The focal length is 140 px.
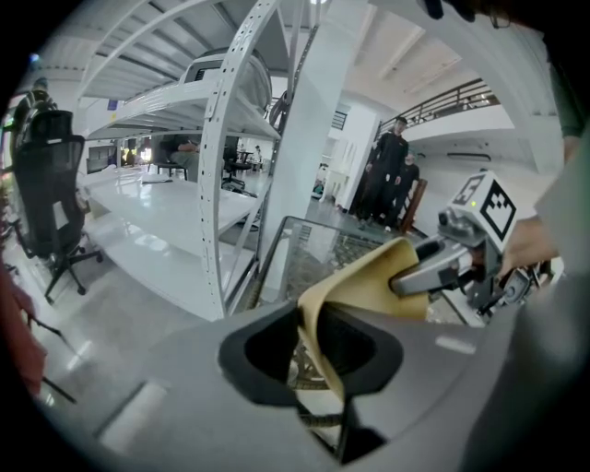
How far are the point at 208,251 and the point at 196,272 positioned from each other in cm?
55.2

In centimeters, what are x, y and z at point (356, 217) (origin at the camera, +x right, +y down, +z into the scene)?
(111.4, -35.4, 261.1)

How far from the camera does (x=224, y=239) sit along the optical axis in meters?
1.038

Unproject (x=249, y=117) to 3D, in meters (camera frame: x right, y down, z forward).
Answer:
(-0.170, -0.400, 0.375)

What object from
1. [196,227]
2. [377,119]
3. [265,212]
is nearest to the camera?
[196,227]

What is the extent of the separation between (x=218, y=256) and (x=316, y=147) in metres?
0.630

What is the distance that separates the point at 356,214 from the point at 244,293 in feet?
8.012

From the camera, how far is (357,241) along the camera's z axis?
1.919 ft

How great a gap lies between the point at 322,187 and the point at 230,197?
2.686 meters

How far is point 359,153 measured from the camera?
92.56 inches

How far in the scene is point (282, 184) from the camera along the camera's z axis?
2.280 feet

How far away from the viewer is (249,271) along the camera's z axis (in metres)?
0.935

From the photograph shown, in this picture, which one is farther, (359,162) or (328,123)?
(359,162)

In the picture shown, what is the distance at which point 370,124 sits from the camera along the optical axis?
80.61 inches

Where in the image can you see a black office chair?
(52, 194)

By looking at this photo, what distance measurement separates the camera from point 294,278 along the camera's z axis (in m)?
0.310

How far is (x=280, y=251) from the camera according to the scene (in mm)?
385

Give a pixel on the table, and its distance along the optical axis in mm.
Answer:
(322, 249), 459 mm

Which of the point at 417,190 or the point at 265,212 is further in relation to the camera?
the point at 417,190
